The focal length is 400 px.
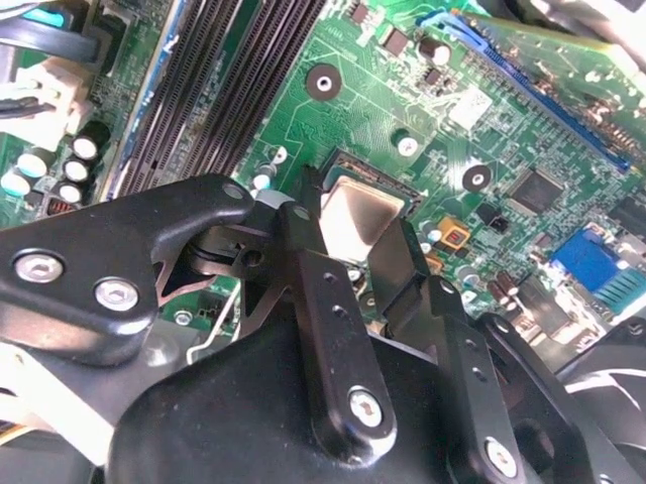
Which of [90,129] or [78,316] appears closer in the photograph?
[78,316]

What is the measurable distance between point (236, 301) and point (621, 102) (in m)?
0.147

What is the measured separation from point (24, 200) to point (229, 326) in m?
0.091

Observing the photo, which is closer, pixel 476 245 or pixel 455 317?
pixel 455 317

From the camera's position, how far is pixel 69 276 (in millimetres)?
64

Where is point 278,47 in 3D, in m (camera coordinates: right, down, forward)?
(-0.013, -0.056, 0.117)

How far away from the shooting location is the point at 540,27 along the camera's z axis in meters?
0.089

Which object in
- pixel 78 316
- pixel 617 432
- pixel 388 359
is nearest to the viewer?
pixel 78 316

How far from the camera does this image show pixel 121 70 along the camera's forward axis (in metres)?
0.119

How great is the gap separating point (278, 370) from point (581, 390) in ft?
0.513

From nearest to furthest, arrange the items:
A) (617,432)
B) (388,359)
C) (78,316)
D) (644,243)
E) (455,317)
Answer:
(78,316), (388,359), (455,317), (617,432), (644,243)

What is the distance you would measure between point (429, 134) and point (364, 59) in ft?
0.123

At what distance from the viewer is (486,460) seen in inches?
2.61

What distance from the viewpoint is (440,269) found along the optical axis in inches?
7.45

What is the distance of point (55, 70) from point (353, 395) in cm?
10.8

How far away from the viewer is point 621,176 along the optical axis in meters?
0.173

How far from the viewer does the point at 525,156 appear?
0.160 m

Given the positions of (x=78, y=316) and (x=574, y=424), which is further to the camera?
(x=574, y=424)

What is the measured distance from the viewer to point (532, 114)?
149 mm

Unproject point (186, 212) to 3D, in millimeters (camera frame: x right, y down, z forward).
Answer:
(-31, -6, 93)

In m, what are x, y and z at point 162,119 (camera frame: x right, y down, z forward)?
(-0.050, -0.037, 0.124)

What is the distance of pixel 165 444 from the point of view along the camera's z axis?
0.051 metres
